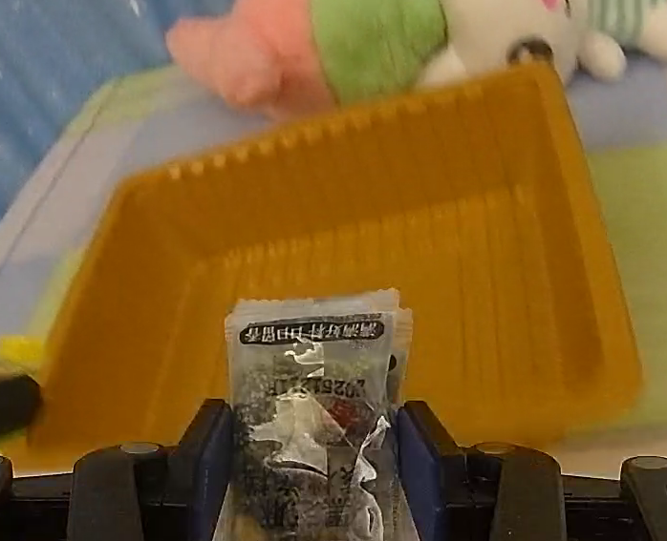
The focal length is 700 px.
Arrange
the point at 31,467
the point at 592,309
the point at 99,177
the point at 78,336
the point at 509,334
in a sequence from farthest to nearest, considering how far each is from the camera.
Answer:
the point at 99,177 → the point at 78,336 → the point at 509,334 → the point at 31,467 → the point at 592,309

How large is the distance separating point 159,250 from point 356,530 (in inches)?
13.04

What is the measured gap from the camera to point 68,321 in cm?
35.7

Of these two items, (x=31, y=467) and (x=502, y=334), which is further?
(x=502, y=334)

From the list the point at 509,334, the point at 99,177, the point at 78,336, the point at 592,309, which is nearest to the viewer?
the point at 592,309

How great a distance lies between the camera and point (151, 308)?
0.414 m

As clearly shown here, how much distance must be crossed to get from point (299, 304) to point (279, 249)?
0.928ft

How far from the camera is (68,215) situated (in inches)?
22.52

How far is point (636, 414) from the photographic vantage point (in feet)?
0.914

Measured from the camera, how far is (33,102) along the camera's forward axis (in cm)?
86.2

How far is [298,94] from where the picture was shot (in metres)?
0.431

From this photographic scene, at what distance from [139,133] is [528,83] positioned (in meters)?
0.394

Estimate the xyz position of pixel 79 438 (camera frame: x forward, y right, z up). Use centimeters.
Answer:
(33.1, -12.4, -8.4)

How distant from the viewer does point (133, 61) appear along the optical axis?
0.767 m

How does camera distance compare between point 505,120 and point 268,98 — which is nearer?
point 505,120

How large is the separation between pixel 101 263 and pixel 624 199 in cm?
29.0

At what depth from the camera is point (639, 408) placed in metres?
0.279

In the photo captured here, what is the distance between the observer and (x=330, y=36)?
417 mm

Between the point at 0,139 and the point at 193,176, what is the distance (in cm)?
62.0

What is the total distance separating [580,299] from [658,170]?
139 mm

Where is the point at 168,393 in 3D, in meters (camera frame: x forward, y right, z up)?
(0.387, -0.091, -0.069)

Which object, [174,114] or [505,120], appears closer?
[505,120]

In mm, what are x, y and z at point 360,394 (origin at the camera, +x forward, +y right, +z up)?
(142, 5, -25)
